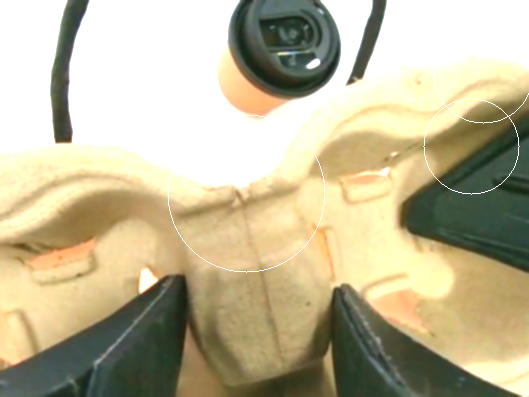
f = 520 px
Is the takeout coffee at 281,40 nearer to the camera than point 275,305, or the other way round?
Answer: point 275,305
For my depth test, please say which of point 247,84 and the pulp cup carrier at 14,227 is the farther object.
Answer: point 247,84
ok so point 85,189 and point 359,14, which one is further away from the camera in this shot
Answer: point 359,14
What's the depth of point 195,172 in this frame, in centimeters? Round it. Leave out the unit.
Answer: 45
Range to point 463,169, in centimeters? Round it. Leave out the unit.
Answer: 16
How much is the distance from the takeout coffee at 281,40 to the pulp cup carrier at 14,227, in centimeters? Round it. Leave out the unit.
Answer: 29
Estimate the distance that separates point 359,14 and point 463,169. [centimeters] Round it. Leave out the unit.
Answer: 42
